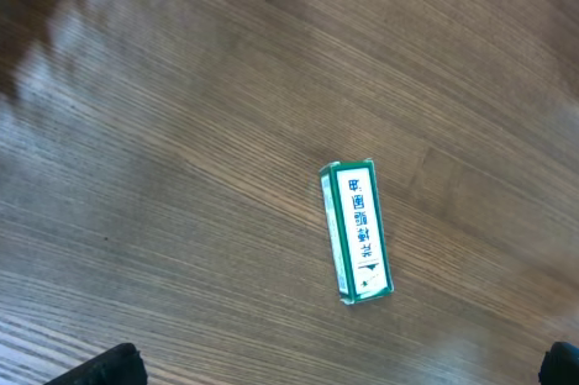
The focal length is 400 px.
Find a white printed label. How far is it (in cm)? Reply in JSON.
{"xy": [357, 193], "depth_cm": 27.2}
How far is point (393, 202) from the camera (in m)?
0.31
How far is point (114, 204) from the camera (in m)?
0.25
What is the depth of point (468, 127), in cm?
33.8
